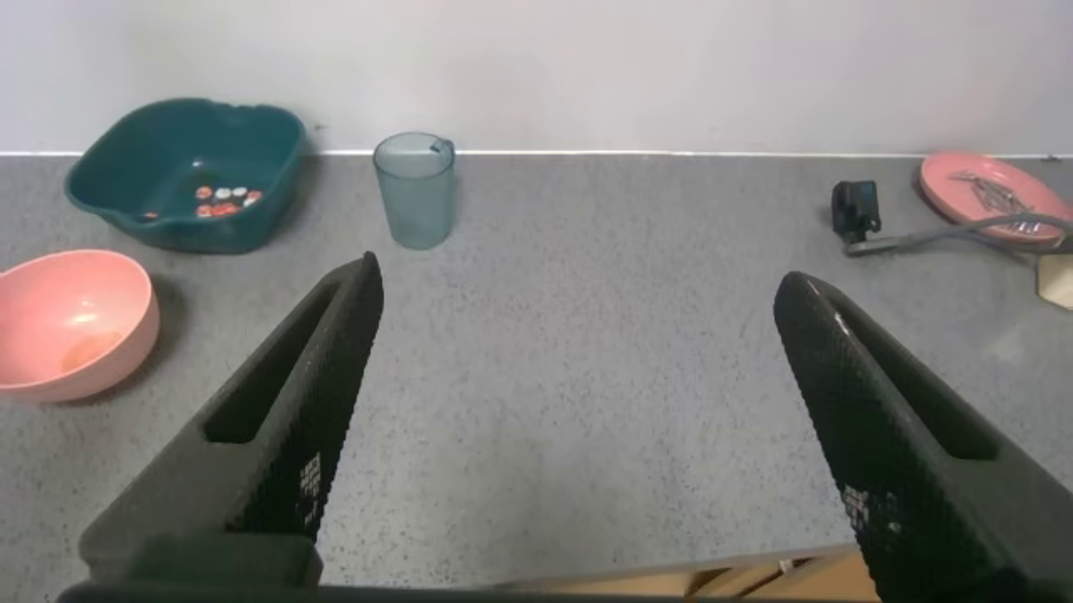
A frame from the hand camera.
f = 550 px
The cup is roughly 8cm across.
From one end to the other, the cup is roughly 13cm.
In this image, the depth of the pink plate is roughly 81cm.
The 3D distance between the basin at [118, 159] and the pink plate at [990, 185] comes to 116cm.
